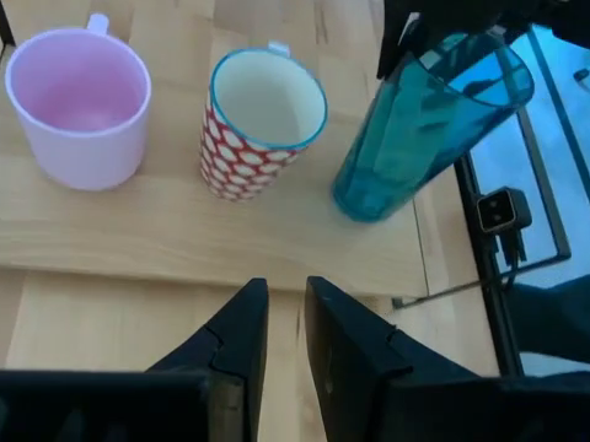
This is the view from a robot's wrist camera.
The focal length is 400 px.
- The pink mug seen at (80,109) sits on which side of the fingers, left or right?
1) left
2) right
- 1)
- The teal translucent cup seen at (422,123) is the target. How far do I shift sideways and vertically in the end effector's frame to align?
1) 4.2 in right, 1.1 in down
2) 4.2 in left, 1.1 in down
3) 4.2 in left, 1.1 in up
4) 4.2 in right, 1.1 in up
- 4)
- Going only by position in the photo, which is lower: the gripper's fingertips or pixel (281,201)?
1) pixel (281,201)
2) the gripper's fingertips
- 2)
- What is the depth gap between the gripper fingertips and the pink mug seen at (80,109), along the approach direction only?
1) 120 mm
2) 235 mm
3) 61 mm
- 2)
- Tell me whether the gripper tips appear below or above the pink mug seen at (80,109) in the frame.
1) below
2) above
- 1)
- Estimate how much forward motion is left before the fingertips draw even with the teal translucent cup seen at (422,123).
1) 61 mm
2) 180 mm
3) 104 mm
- 2)
